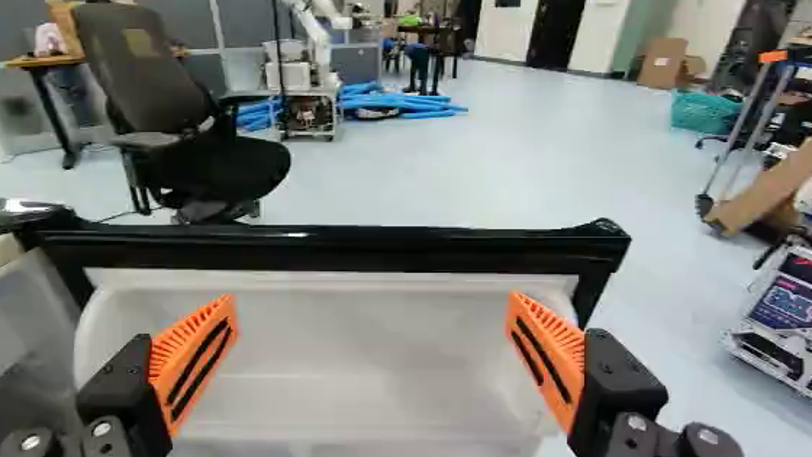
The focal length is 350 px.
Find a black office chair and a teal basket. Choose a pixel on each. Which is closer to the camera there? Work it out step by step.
Black office chair: at (152, 66), depth ≈ 125.4 cm
Teal basket: at (705, 110), depth ≈ 313.5 cm
Depths: 125.4 < 313.5
Closer: black office chair
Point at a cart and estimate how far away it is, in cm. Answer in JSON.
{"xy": [311, 113], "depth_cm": 295.2}
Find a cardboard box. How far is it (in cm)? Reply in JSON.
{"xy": [660, 63], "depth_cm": 504.7}
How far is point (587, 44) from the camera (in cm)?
595.5
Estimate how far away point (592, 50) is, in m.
5.92
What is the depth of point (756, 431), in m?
0.93
